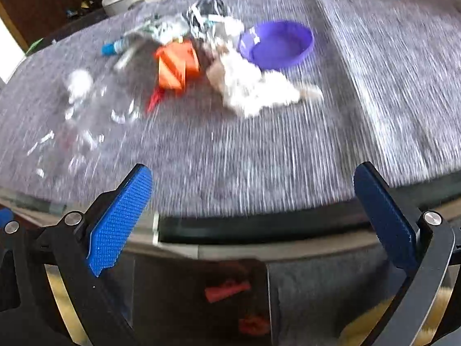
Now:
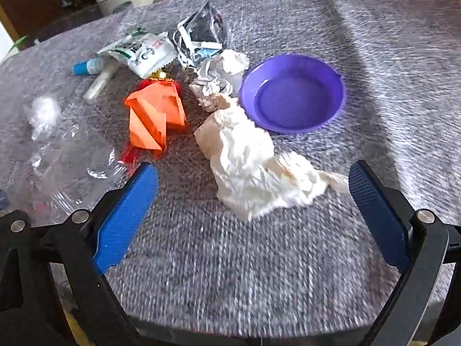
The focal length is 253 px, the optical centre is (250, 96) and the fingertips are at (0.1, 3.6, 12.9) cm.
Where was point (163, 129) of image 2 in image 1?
[183, 72]
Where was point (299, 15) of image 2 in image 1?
out of view
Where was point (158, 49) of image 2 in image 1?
[175, 25]
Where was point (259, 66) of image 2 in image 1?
[251, 29]
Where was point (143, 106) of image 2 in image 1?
[169, 56]
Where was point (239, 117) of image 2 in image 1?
[237, 57]
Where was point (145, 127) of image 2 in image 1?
[170, 71]
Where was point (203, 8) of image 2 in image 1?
out of view
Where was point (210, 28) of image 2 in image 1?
[214, 9]
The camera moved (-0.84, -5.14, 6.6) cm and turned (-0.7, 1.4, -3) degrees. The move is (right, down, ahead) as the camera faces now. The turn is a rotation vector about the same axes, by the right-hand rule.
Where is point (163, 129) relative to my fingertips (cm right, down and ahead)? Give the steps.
Same point in image 1: (183, 72)
Lens distortion: small
With the camera's turn undone = (183, 72) rotated by (0.7, -1.4, 3) degrees = (178, 65)
Shift in y = 65 - 129 = -64 px
Pixels from centre = 65 - 96 = -31 px
Depth = (focal length × move down - pixels from centre × move ahead) / shift = (253 × (-5.14) - (-31) × 6.6) / (-64) = (-1300.42 - (-204.6)) / (-64) = -1095.82 / (-64) = 17.1 cm
Right of the camera ≈ -6.3 cm
Down from the camera ≈ 2.3 cm
Offset = (right, down, depth) - fingertips = (-6.3, 2.3, 17.1) - (0.1, 3.6, 12.9) = (-6.4, -1.3, 4.2) cm
Between the fingers? no
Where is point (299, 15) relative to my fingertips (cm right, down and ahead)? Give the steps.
Same point in image 1: out of view, so can't triangulate
Depth ≈ 27.2 cm
Right of the camera ≈ 5.5 cm
Down from the camera ≈ -9.2 cm
Offset = (right, down, depth) - fingertips = (5.5, -9.2, 27.2) - (0.1, 3.6, 12.9) = (5.4, -12.8, 14.3) cm
Between the fingers? no
